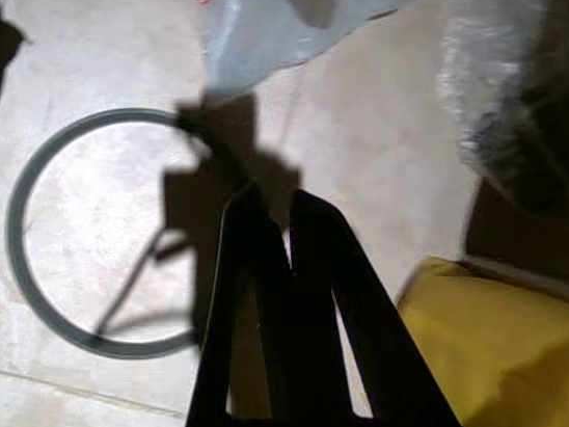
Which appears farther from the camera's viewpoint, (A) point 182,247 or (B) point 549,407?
(A) point 182,247

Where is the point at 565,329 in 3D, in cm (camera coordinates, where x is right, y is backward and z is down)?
(19.2, -47.2, 8.0)

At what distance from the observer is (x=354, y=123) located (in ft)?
2.318

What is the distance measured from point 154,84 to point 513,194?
38.0 cm

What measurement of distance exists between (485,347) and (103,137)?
408 millimetres

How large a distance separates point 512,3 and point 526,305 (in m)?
0.339

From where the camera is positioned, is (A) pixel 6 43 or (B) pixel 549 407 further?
(A) pixel 6 43

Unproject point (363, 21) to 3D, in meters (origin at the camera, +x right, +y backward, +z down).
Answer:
(0.075, -0.663, -0.185)

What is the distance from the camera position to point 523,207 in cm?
69.8

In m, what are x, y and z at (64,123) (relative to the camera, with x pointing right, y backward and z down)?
(-0.221, -0.661, -0.090)

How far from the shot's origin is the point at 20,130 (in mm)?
655

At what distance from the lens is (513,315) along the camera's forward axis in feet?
1.750

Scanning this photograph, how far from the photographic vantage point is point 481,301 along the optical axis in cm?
57.6

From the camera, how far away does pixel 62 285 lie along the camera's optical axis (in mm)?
669

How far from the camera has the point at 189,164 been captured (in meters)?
0.682

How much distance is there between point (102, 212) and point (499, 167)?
0.408 metres

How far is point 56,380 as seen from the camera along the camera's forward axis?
675 mm

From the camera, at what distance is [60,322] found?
0.669 m

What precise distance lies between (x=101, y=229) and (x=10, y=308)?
0.123 m

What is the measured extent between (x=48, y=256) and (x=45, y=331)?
0.079 meters

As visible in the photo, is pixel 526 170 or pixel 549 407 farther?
pixel 526 170
